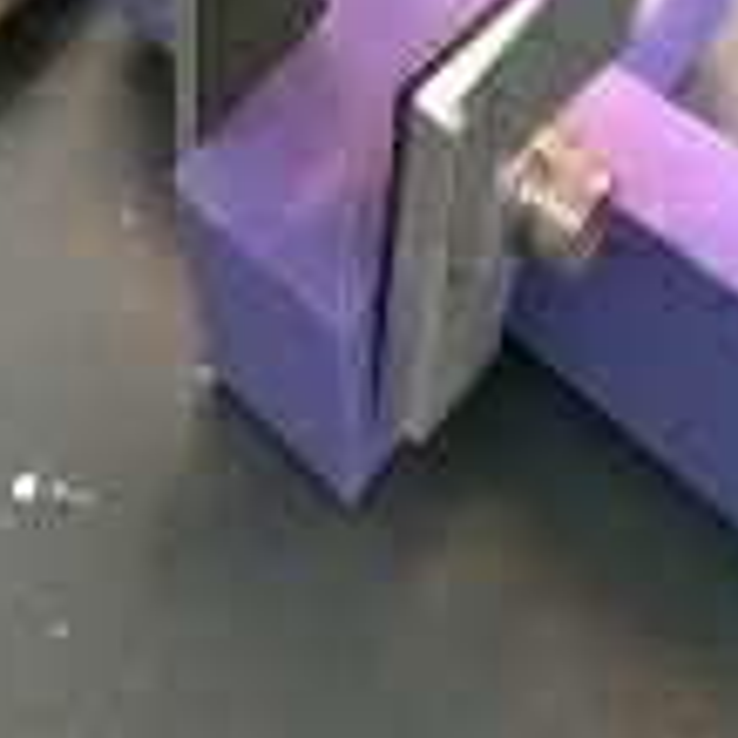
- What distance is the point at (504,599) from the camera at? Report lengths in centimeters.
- 14.5 cm.
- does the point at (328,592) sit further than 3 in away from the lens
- Yes.
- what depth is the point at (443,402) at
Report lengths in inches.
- 5.9 in.
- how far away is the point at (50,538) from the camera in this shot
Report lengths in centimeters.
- 15.0 cm.
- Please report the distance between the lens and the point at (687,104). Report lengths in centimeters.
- 19.4 cm.
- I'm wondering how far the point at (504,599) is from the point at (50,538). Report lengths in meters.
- 0.065 m.
